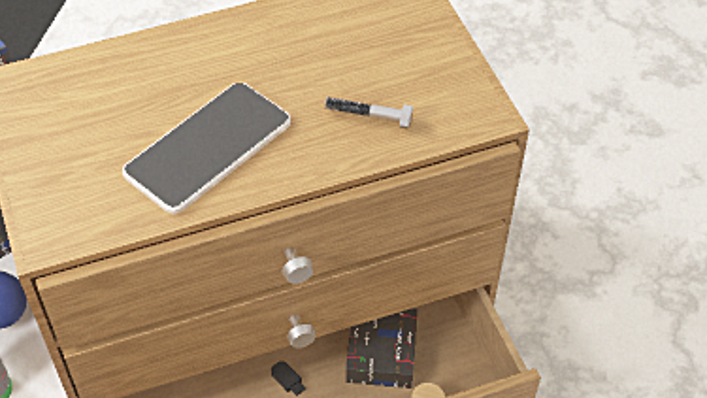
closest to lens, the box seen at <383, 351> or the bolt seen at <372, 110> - The bolt.
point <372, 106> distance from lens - 101.9 cm.
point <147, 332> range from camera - 102.4 cm.
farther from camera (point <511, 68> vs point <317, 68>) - Point <511, 68>.
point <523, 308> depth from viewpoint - 130.5 cm.
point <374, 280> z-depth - 109.4 cm.
